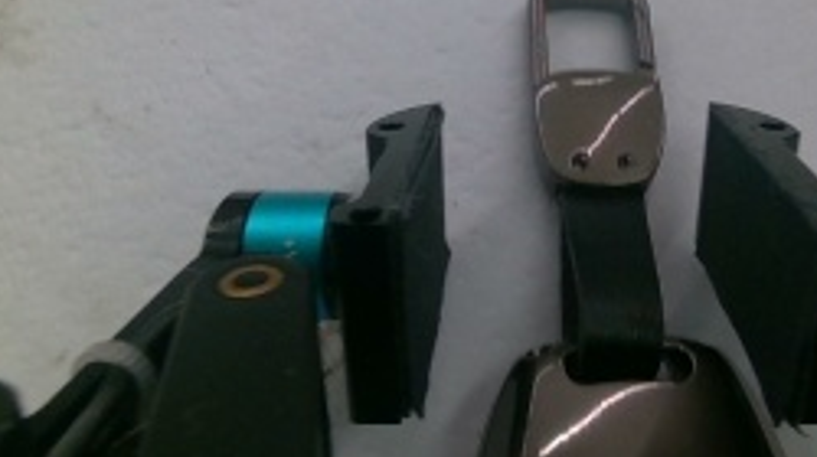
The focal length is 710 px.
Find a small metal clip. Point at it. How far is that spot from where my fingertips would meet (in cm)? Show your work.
Where the fingertips would meet: pixel (573, 204), depth ≈ 11.4 cm
Small metal clip: pixel (602, 119), depth ≈ 11.3 cm
Forward = object depth - fingertip depth = 11.3 - 11.4 = -0.1 cm
Right of the fingertips ≈ 0.5 cm
Down from the fingertips ≈ -1.4 cm
Total distance = √(forward² + right² + down²) = √((-0.1)² + 0.5² + (-1.4)²) = 1.5 cm
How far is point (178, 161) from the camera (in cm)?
11.5
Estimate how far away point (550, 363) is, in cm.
9.0
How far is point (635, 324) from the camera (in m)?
0.09
